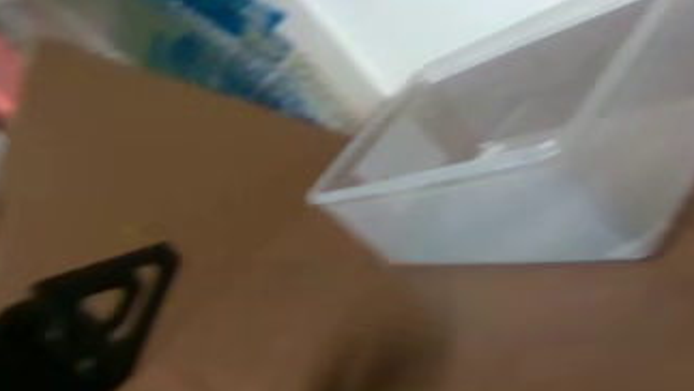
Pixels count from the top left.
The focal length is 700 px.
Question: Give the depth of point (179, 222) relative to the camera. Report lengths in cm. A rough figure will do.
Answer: about 96 cm

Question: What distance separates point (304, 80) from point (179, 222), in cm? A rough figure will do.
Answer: about 27 cm

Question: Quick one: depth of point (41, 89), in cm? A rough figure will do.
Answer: about 91 cm

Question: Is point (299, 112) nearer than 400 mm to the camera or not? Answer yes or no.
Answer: no

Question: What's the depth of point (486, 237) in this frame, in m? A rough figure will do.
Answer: about 0.45 m

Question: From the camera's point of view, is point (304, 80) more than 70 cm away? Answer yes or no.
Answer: yes

